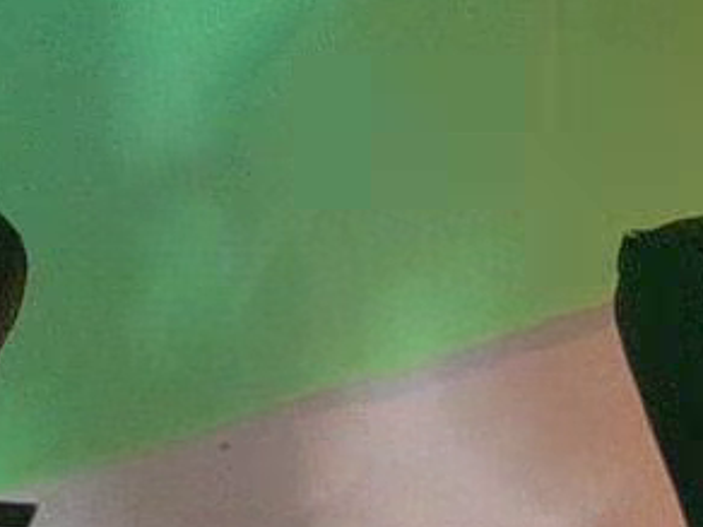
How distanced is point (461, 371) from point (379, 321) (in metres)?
0.051

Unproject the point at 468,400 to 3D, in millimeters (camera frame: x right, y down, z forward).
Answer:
(44, 53, 400)

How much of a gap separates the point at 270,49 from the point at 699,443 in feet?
0.640

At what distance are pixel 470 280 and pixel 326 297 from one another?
0.052 meters

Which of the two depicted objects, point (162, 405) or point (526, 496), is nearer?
point (162, 405)

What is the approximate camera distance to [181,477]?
37.8 cm

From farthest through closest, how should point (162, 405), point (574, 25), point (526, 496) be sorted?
point (526, 496), point (162, 405), point (574, 25)

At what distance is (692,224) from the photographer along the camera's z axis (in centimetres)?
10.0

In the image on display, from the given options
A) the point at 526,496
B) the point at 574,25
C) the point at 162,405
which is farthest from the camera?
the point at 526,496

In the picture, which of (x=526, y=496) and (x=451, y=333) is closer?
(x=451, y=333)

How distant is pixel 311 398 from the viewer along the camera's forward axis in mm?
369

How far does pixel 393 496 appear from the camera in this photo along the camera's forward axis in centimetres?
43.2

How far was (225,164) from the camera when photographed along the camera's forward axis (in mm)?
285

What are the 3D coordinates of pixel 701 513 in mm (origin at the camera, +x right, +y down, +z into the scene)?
(30, 21, 92)

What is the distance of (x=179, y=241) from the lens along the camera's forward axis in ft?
0.979

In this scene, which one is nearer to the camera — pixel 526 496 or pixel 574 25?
pixel 574 25

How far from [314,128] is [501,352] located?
13.9cm

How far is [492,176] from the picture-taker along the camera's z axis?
32.0cm

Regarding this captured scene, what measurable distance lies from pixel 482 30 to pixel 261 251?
9.6 cm

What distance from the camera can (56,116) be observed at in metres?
0.256

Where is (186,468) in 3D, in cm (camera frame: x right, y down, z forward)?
(-6.3, 7.7, 37.5)

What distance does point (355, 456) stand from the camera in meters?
0.403

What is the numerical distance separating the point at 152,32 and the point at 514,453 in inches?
10.27
